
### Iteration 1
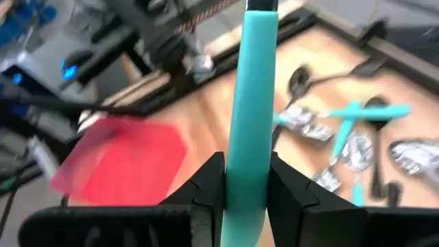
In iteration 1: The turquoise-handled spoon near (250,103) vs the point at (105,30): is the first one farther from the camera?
no
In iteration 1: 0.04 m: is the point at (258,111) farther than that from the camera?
yes

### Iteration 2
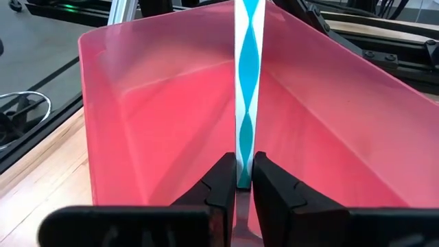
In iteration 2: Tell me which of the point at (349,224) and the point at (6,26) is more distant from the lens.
the point at (6,26)
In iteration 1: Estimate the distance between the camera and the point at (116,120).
0.534 m
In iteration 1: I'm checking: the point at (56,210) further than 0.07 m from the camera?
no
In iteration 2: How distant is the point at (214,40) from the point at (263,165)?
0.189 m
